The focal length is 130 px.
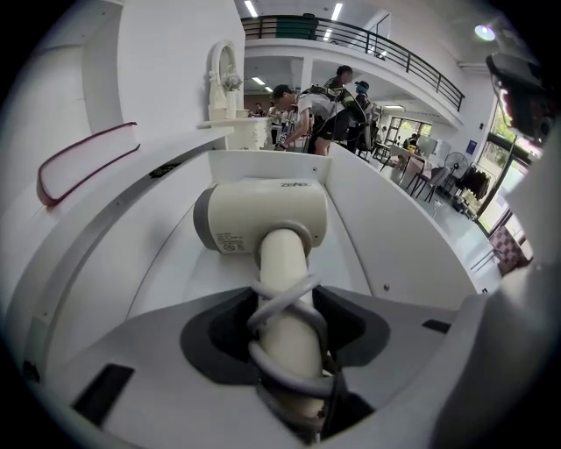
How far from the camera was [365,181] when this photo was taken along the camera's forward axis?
15.2cm

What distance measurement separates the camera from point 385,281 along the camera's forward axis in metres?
0.107

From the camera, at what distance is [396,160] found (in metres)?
3.211

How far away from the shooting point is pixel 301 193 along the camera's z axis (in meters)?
0.108

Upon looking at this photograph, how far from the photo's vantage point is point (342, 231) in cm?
19.1

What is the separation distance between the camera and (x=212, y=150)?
0.269 meters

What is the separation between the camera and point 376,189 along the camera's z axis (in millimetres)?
132

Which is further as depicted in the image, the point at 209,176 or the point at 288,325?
the point at 209,176

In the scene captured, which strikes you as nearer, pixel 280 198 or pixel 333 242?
pixel 280 198

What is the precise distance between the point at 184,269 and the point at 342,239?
21.2 cm

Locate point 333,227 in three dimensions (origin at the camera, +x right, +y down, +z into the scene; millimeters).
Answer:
(78, 6, 197)

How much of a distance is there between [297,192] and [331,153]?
23.5 centimetres

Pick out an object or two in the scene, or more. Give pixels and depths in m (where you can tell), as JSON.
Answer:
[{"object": "drawer floor", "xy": [188, 263], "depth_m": 0.141}, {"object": "handle", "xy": [287, 345]}]

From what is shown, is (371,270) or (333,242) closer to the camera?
(371,270)

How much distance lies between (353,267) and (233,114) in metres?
1.236

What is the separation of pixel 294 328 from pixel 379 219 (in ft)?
0.436

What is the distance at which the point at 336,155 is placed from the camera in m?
0.248

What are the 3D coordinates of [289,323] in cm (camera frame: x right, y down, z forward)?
(0.4, 5.7, 6.5)
